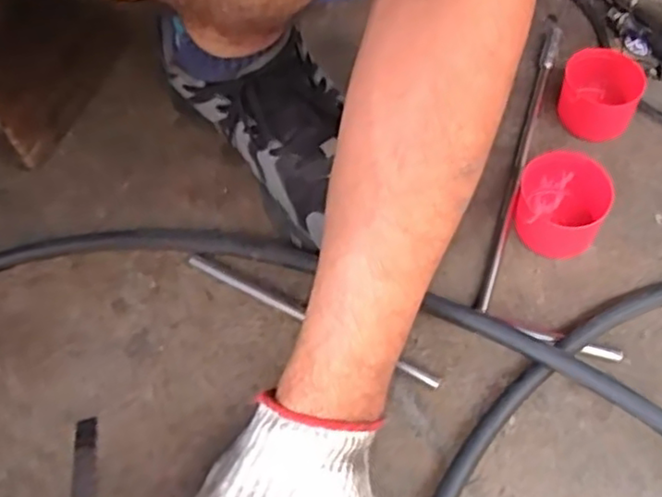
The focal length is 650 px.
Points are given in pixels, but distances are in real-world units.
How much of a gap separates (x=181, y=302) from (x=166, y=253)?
0.136 ft

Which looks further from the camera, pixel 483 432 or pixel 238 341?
pixel 238 341

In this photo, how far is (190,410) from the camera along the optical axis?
44.4 centimetres

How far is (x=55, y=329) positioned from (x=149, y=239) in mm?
82

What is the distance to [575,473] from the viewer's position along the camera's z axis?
0.390 m

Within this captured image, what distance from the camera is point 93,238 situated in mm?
518

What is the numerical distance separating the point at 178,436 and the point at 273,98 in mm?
219

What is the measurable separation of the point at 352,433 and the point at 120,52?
42.4 cm

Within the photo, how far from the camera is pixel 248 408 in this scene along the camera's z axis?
44.2 centimetres

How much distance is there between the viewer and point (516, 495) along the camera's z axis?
391 mm

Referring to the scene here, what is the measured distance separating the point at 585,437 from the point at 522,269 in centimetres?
12.5

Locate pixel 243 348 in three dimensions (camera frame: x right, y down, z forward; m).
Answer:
(-0.052, 0.064, 0.456)

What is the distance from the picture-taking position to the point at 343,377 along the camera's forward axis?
332 mm

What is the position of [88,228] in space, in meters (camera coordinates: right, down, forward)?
(-0.169, -0.018, 0.526)

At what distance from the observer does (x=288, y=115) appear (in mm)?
448

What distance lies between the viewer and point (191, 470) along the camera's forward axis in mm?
427

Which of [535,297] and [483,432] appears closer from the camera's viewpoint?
[483,432]

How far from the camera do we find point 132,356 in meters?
0.471

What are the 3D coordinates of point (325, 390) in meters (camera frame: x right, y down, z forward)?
(0.001, 0.068, 0.332)

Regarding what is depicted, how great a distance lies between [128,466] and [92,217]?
189 millimetres
